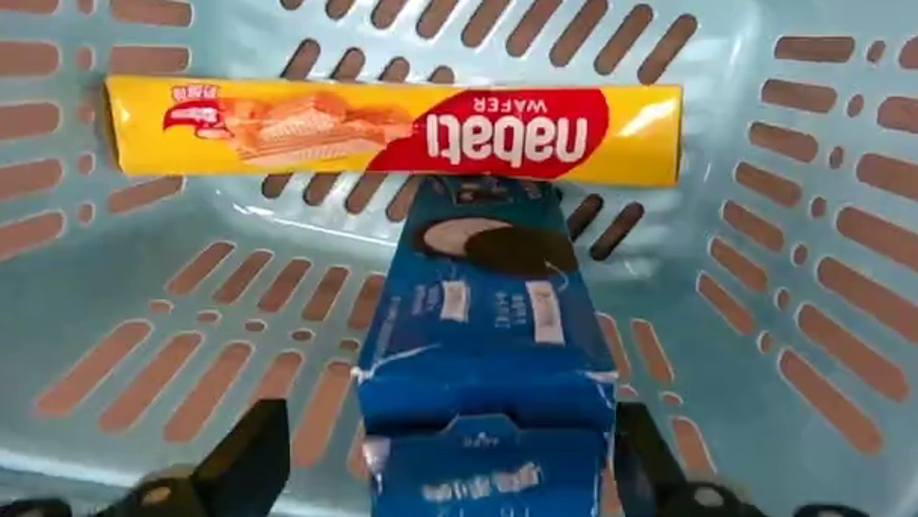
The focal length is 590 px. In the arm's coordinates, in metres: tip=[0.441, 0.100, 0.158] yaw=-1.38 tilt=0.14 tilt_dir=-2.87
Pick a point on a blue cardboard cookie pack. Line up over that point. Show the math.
Blue cardboard cookie pack: pixel (486, 381)
Where the gripper would land: (454, 413)
Offset right in the picture ~ 0.009 m
Offset up in the picture ~ 0.020 m
Picture right, in the arm's axes = (cos(yaw), sin(yaw)) = (cos(-1.38), sin(-1.38)) = (0.190, -0.982)
Picture up, in the arm's axes = (-sin(yaw), cos(yaw)) = (0.982, 0.190)
Move = offset right * picture right + offset up * picture up = 0.009 * (0.190, -0.982) + 0.020 * (0.982, 0.190) = (0.021, -0.005) m
New position = tip + move = (0.441, 0.100) + (0.021, -0.005) = (0.462, 0.095) m
Distance to move = sqrt(0.021**2 + (-0.005)**2) = 0.022 m
Already lined up (within 0.02 m)? 0.022 >= 0.02, so no
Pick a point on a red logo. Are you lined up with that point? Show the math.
Red logo: pixel (506, 136)
Where the gripper would land: (454, 413)
Offset right in the picture ~ 0.016 m
Offset up in the picture ~ 0.066 m
Picture right, in the arm's axes = (cos(yaw), sin(yaw)) = (cos(-1.38), sin(-1.38)) = (0.190, -0.982)
Picture up, in the arm's axes = (-sin(yaw), cos(yaw)) = (0.982, 0.190)
Move = offset right * picture right + offset up * picture up = 0.016 * (0.190, -0.982) + 0.066 * (0.982, 0.190) = (0.068, -0.003) m
New position = tip + move = (0.441, 0.100) + (0.068, -0.003) = (0.509, 0.097) m
Distance to move = sqrt(0.068**2 + (-0.003)**2) = 0.068 m
Lined up (within 0.02 m)? 0.068 >= 0.02, so no
